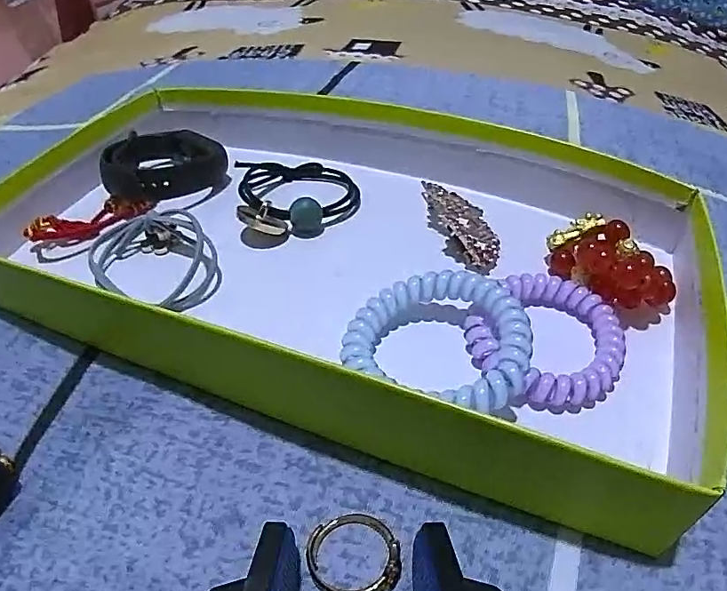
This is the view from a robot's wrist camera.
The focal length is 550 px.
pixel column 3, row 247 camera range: 21.1 centimeters
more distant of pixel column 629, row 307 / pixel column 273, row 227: pixel column 273, row 227
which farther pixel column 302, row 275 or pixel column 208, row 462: pixel column 302, row 275
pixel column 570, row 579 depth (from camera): 11.0 centimeters
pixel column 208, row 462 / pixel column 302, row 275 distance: 7.9 centimeters
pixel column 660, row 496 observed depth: 9.8 centimeters
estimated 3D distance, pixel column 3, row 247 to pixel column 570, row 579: 25.3 centimeters
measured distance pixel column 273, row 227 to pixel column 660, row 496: 15.9 centimeters
